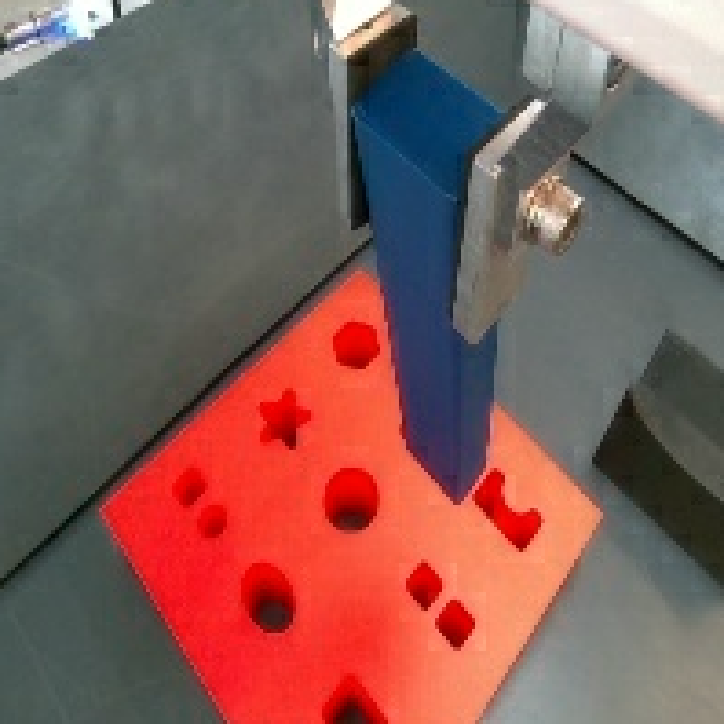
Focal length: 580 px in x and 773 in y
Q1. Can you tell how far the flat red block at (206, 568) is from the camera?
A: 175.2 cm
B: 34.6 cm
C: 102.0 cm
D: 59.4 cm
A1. B: 34.6 cm

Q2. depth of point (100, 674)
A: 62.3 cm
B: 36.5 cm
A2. B: 36.5 cm

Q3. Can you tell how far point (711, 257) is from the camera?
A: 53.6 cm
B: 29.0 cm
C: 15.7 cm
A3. A: 53.6 cm

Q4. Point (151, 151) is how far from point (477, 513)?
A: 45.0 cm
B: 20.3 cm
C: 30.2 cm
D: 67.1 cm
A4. C: 30.2 cm

